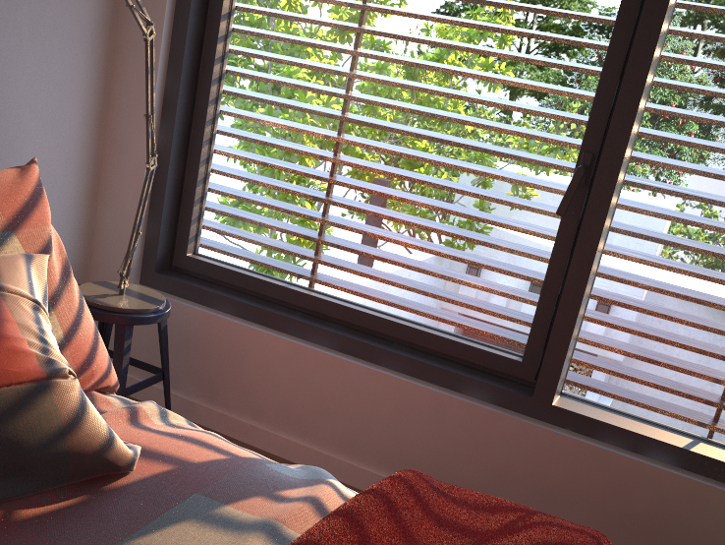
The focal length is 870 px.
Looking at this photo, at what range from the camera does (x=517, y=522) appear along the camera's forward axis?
163 cm

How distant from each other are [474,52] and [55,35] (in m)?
1.31

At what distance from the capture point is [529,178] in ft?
8.82

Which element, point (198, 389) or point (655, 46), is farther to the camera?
point (198, 389)

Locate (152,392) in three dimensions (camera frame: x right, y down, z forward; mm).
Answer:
(-771, 438, 3139)

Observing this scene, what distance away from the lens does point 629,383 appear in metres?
2.65

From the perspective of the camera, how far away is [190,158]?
310 centimetres

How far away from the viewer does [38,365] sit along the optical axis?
149cm

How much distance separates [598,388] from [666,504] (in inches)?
15.4

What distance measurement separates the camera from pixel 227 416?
3.02m

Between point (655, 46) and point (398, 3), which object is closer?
point (655, 46)

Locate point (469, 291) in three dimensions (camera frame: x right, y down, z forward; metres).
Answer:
(0.34, 0.06, 2.81)

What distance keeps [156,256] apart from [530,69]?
4.70ft

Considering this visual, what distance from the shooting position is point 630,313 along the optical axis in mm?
2623

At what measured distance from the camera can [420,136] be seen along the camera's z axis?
2.81 m

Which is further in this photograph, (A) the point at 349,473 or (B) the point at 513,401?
(A) the point at 349,473

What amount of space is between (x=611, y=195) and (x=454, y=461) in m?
0.93

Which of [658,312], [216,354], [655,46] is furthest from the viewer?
[216,354]

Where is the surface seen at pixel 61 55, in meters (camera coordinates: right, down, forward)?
(-0.97, -0.69, 2.79)

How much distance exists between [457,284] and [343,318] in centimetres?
41

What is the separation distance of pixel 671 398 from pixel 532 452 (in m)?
0.43

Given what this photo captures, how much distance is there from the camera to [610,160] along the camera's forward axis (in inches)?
97.3

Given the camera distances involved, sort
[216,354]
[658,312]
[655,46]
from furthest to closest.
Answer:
[216,354], [658,312], [655,46]
